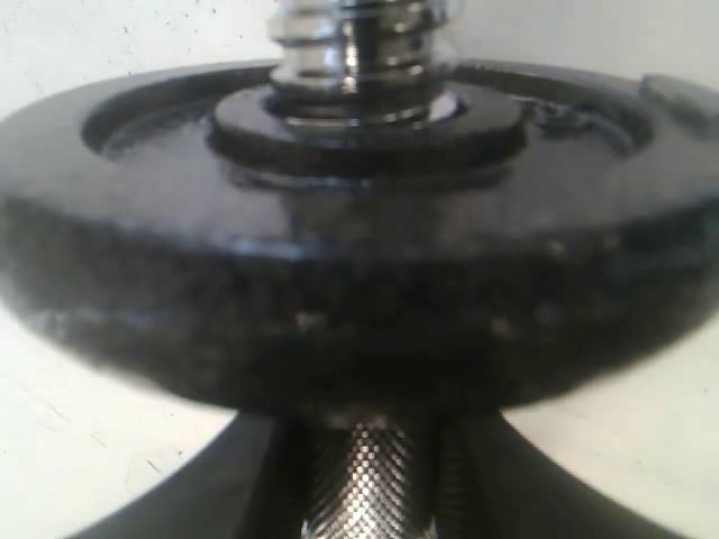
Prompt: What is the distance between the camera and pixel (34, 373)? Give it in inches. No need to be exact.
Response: The distance from the camera to pixel (34, 373) is 8 in.

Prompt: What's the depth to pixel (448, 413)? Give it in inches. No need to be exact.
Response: Seen from the camera, pixel (448, 413) lies at a depth of 4 in.

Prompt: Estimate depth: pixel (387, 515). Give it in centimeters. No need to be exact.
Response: Pixel (387, 515) sits 8 cm from the camera.

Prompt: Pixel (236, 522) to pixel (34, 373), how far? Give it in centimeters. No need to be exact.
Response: The vector from pixel (236, 522) to pixel (34, 373) has a length of 17 cm.

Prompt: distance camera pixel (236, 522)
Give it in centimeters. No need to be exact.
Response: Along the camera's viewing axis, pixel (236, 522) is 6 cm out.

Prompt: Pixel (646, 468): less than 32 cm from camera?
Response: Yes.

